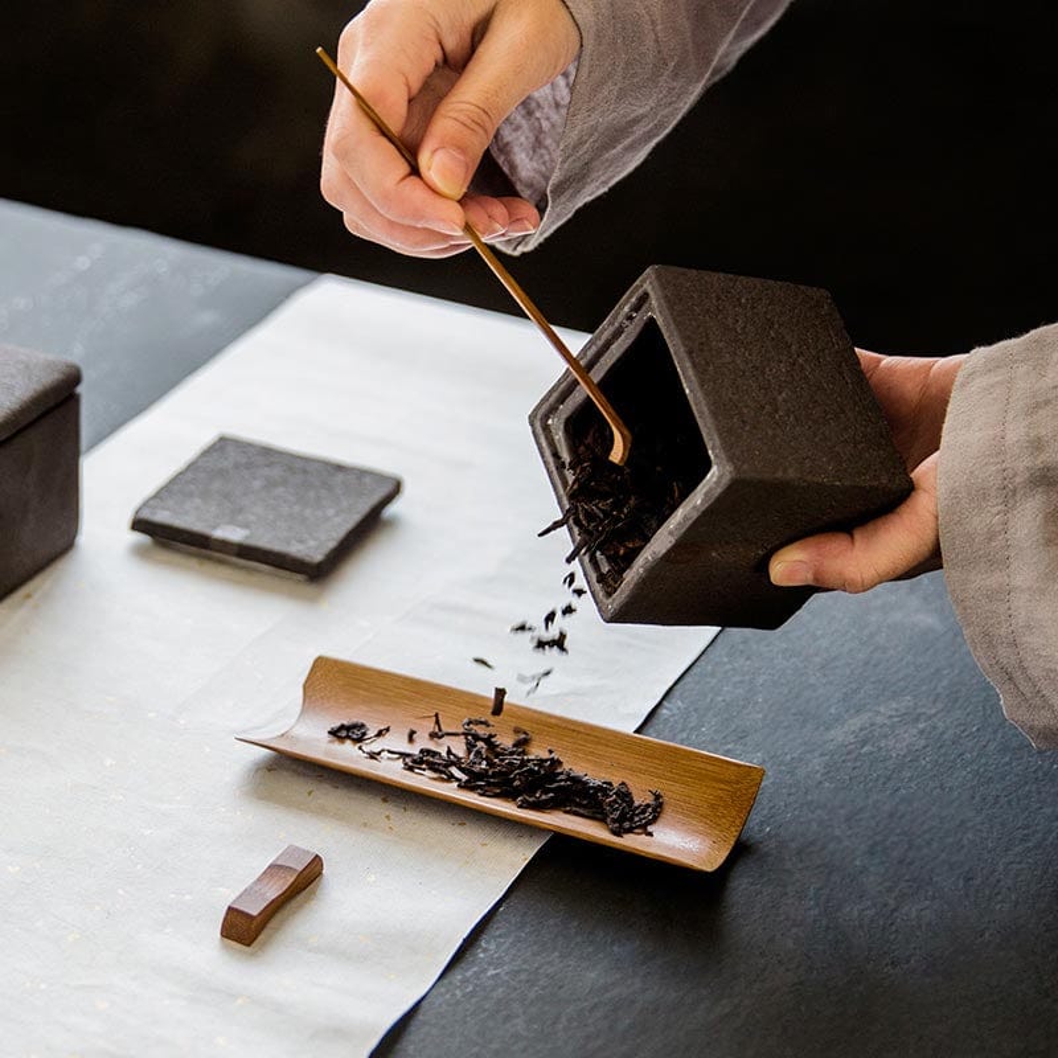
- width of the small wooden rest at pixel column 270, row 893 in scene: 1.2cm
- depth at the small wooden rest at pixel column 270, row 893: 80.1cm
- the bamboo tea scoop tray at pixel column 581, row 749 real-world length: 17.4cm
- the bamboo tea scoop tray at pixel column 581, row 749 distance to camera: 88.1cm
